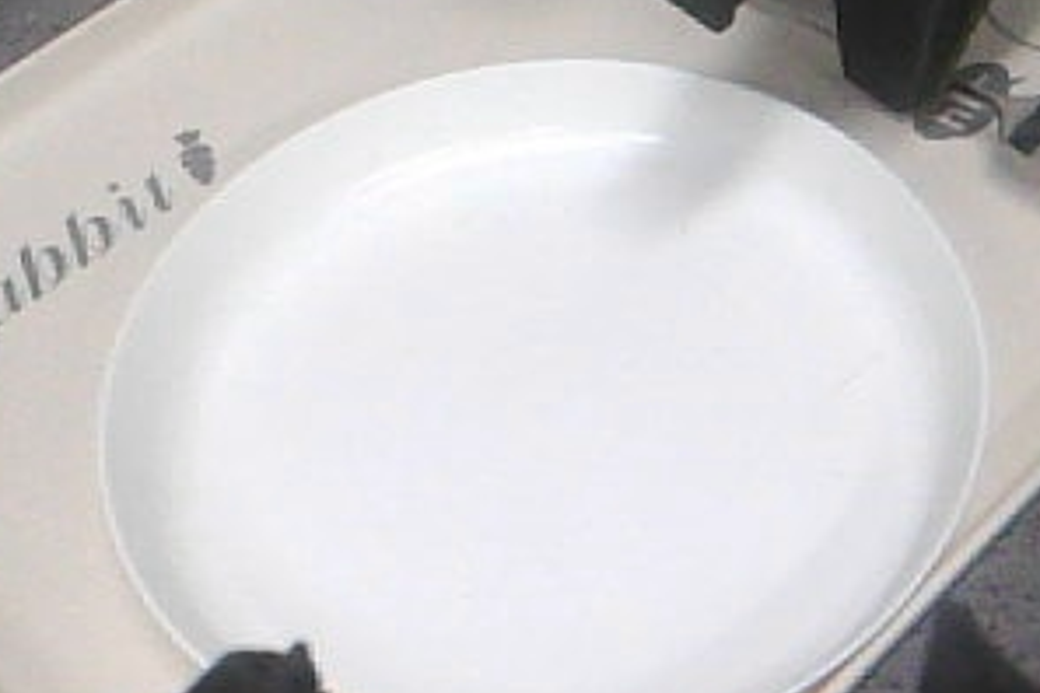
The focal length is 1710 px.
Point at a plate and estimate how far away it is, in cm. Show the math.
Location: (555, 397)
Edge pixels: (103, 416), (985, 416)
Span in pixels = 985 − 103 = 882 px
Physical span ≈ 18.2 cm
Distance = focal length × physical span ÷ span in pixels = 1710 × 18.2 ÷ 882 = 35.3 cm
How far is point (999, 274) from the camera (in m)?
0.390
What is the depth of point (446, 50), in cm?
44.8
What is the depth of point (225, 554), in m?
0.351
